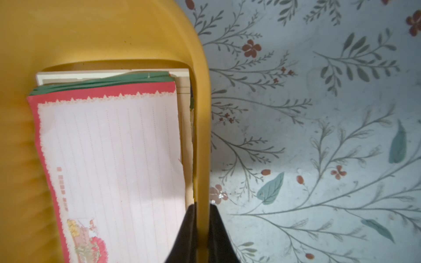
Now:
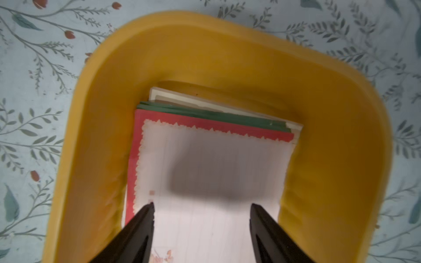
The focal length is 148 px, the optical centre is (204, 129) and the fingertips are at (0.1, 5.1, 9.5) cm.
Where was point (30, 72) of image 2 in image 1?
out of view
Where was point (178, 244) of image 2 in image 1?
[97, 214]
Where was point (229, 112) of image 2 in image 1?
[105, 76]
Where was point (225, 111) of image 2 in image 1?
[102, 77]
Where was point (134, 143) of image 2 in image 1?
[35, 127]
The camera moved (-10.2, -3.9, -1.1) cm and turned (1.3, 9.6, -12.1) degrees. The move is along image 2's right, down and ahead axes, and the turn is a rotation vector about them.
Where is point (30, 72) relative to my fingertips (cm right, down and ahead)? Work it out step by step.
In image 1: out of view, so can't triangulate
Depth by eye ~ 12.0 cm
Right of the camera ~ -14.2 cm
Down from the camera ~ -4.3 cm
From the fingertips = (right, down, depth) - fingertips = (-14.2, -4.3, 12.0) - (0.1, 5.1, 9.5) = (-14.3, -9.4, 2.5) cm
Is that point where the fingertips would close? no
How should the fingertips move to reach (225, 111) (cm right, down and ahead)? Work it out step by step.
In image 1: (102, 77)
Lens distortion: small
Without the rotation = (102, 77) rotated by (-1.3, -9.6, 12.1) degrees = (77, 48)
Parallax in x = 77 - 225 = -148 px
Pixels from centre = 77 - 204 = -127 px
Depth = (focal length * move right - pixels from centre * move ahead) / parallax = (148 * (-10.2) - (-127) * (-1.1)) / (-148) = (-1509.6 - 139.7) / (-148) = -1649.3 / (-148) = 11.1 cm
Right of the camera = (x - centre x) * depth / focal length = (225 - 204) * 11.1 / 148 = 1.6 cm
Down from the camera = (y - centre y) * depth / focal length = (111 - 129) * 11.1 / 148 = -1.3 cm
From the fingertips = (right, down, depth) - fingertips = (1.6, -1.3, 11.1) - (0.1, 5.1, 9.5) = (1.5, -6.4, 1.6) cm
Is that point where the fingertips would close? no
